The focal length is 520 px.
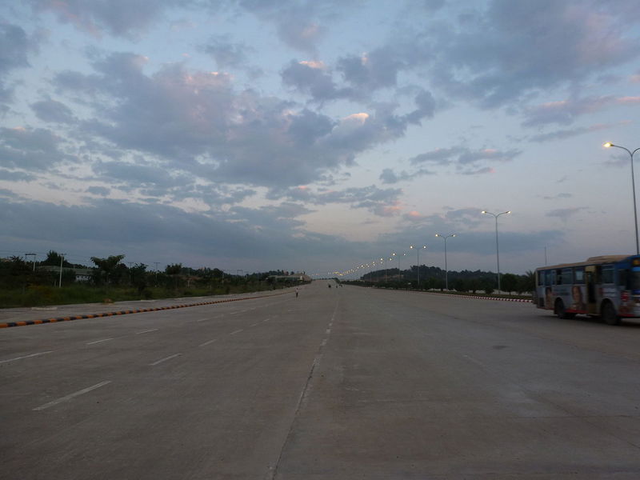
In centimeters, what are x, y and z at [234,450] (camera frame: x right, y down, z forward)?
(-95, 235, 579)

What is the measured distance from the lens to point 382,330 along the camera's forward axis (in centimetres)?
2056

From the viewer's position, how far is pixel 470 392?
28.8ft

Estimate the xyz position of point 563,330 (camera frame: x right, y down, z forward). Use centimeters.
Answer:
(964, 356, 2058)

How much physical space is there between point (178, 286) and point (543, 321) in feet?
209

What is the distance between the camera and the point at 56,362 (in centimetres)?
1270

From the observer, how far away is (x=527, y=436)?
6.23 meters

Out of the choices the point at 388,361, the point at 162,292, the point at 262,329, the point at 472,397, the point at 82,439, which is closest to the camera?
the point at 82,439

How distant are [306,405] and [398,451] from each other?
8.20 feet

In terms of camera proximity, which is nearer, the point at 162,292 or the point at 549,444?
the point at 549,444

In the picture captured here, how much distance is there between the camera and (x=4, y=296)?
128 ft

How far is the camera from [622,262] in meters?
22.0

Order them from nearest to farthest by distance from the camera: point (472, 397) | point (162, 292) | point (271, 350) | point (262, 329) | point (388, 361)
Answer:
point (472, 397), point (388, 361), point (271, 350), point (262, 329), point (162, 292)

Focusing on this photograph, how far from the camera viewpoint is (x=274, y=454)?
5.64 meters

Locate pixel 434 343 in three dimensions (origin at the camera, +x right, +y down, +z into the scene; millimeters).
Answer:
(3488, 3170, 15914)

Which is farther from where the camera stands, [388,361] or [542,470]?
[388,361]

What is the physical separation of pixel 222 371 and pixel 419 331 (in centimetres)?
1049

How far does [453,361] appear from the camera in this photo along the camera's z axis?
12328 millimetres

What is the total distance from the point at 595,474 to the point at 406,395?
379 cm

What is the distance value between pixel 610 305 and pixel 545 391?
1687 cm

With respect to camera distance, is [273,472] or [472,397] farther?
[472,397]

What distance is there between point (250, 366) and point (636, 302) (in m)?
17.3

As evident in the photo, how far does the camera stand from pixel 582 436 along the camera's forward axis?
20.4 ft
